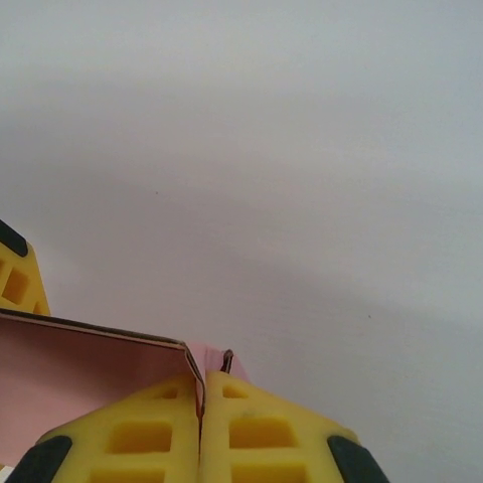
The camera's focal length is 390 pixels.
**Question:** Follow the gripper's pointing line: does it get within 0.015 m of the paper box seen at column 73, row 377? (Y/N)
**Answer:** N

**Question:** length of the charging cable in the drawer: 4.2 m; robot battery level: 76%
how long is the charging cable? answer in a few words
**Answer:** 4.2 m

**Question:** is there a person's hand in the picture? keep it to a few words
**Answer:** no, no hand visible

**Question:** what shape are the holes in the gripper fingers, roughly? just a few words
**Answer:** roughly rectangular

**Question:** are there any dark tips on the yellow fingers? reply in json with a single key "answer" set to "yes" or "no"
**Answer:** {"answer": "yes"}

